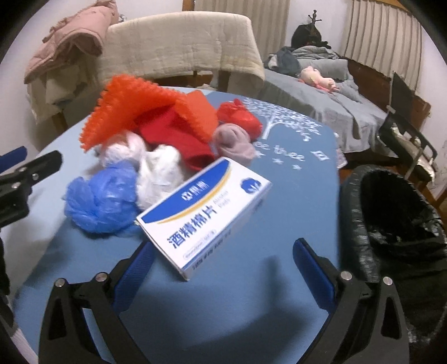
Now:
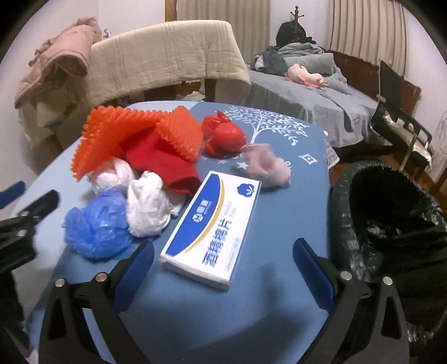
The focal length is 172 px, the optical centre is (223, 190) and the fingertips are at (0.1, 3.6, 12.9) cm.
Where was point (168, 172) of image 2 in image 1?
[185, 148]
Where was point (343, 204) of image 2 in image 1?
[354, 200]
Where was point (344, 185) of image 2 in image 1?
[354, 183]
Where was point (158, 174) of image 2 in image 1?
[176, 148]
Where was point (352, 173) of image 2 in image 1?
[362, 174]
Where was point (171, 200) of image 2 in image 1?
[185, 176]
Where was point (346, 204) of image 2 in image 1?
[356, 201]
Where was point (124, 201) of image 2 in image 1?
[135, 173]
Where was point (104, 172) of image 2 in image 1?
[115, 144]
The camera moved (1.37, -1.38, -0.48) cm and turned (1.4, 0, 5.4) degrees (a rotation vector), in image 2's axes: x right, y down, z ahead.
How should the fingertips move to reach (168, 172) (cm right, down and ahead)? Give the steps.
Same point in image 1: (185, 148)
Lens distortion: small
Corrected for the turn = (185, 148) rotated by (-1.4, 0, -5.4) degrees = (182, 156)
Shift in y = 156 - 172 = -16 px
Pixels from centre = 156 - 190 = -34 px
Depth = (focal length * move down - pixels from centre * move ahead) / shift = (172 * (-1.38) - (-34) * (-0.48)) / (-16) = (-237.36 - 16.32) / (-16) = -253.68 / (-16) = 15.9 cm
Right of the camera ≈ -5.3 cm
Down from the camera ≈ -1.7 cm
From the fingertips = (right, down, depth) - fingertips = (-5.3, -1.7, 15.9) - (0.1, 3.6, 12.9) = (-5.4, -5.3, 3.0) cm
If I closed now, would that point be between the fingertips? no
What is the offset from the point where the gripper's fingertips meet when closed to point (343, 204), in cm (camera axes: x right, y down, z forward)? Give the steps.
Same point in image 1: (354, 200)
Lens distortion: too large to triangulate
Depth by eye ≈ 16.0 cm
Right of the camera ≈ 13.6 cm
Down from the camera ≈ 1.5 cm
From the fingertips = (right, down, depth) - fingertips = (13.6, 1.5, 16.0) - (0.1, 3.6, 12.9) = (13.5, -2.1, 3.1) cm
If I closed now, would that point be between the fingertips? no
